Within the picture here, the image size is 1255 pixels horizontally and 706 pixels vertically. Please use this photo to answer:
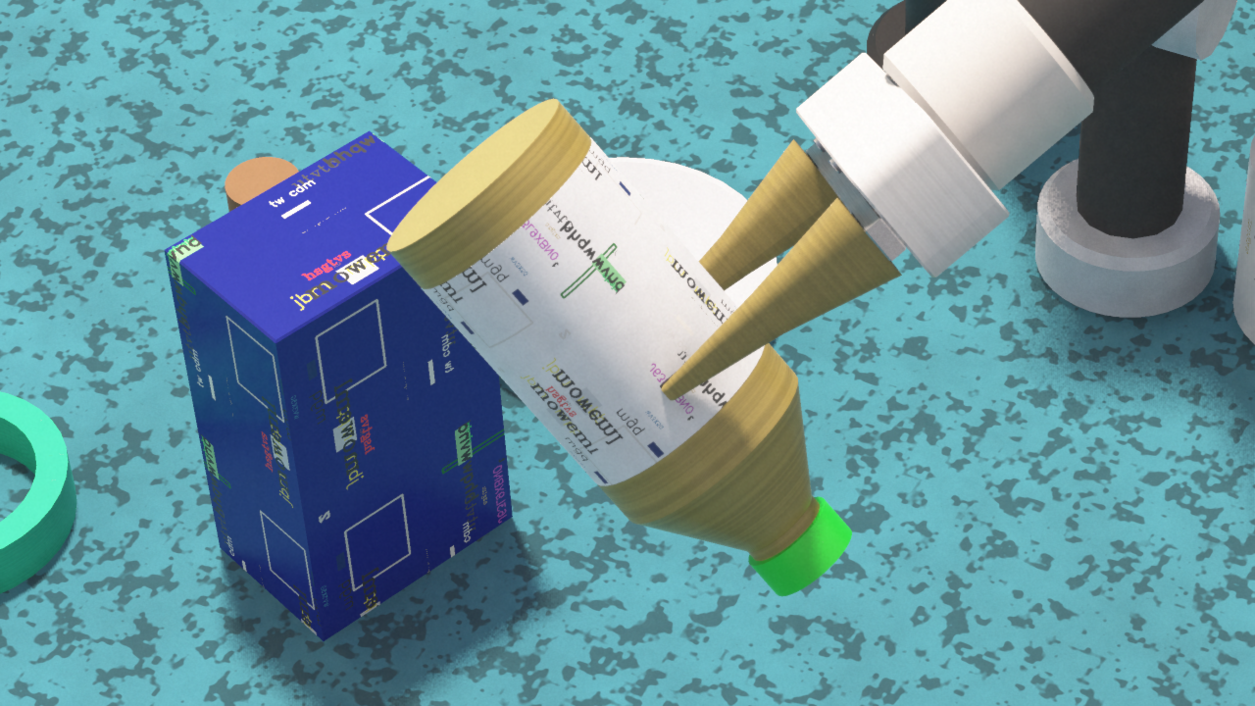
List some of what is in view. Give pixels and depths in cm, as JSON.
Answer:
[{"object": "bottle", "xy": [611, 339], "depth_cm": 98.2}]

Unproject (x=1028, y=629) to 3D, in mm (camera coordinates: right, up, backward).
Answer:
(158, -109, -1343)

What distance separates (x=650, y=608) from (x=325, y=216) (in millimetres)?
210

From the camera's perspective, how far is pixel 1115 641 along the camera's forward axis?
4.384ft

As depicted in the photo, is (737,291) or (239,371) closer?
(239,371)

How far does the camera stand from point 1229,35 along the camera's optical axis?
159.8 cm

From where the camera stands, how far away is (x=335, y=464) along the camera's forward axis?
4.260 ft

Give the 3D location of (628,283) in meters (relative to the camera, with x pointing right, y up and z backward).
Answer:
(0.000, 0.020, -0.982)

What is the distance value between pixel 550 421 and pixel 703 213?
510 millimetres

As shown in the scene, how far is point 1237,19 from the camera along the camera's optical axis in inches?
63.23

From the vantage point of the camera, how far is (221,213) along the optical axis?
1.539 m

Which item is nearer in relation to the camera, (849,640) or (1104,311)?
(849,640)

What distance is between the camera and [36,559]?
138.3cm

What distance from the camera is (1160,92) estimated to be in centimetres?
139.5

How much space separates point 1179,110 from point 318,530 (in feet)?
1.304

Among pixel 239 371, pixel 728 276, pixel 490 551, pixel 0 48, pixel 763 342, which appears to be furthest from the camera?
pixel 0 48

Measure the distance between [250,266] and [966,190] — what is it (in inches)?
15.50

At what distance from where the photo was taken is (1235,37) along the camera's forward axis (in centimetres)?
159.6
